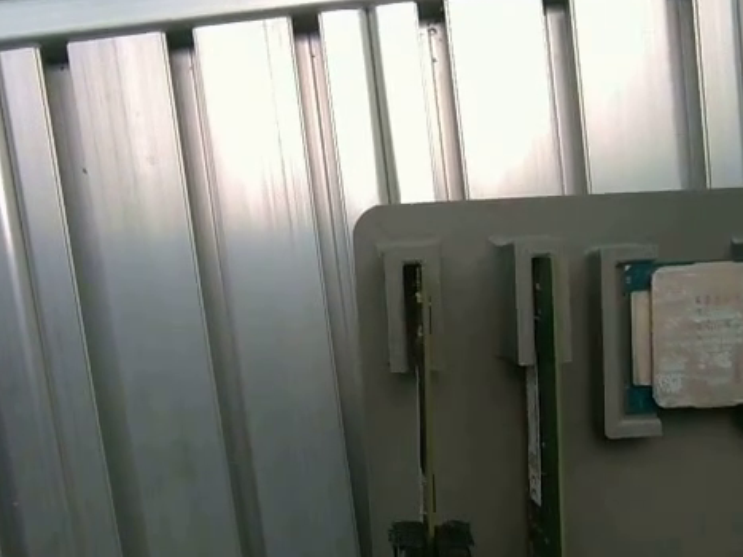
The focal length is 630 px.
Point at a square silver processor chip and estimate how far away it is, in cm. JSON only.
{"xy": [716, 322], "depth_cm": 18.3}
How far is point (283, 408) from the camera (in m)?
0.206
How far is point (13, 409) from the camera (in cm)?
20.5
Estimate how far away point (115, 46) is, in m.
0.196
